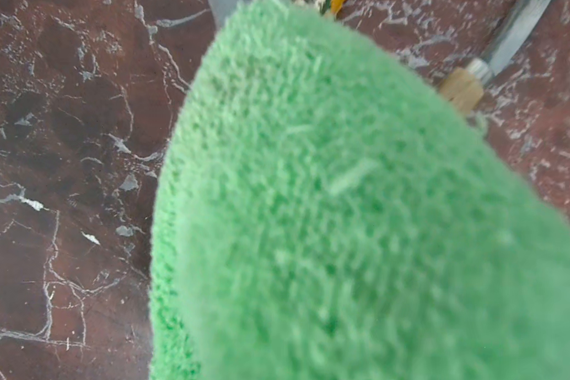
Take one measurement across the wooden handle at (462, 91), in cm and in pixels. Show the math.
Actual size: about 2.0 cm
Edges: (447, 76), (476, 104)
Size in pixels = sqrt((476 - 447)^2 + (104 - 76)^2) = 40 px
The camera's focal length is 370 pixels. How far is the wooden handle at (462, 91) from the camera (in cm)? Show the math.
Distance from the camera = focal length * actual size / size in pixels = 370 * 2.0 / 40 = 18.5 cm
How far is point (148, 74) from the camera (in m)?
0.247
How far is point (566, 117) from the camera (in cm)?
20.0
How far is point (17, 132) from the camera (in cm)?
27.2
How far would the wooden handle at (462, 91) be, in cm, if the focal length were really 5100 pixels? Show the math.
Distance from the camera = focal length * actual size / size in pixels = 5100 * 2.0 / 40 = 255.0 cm
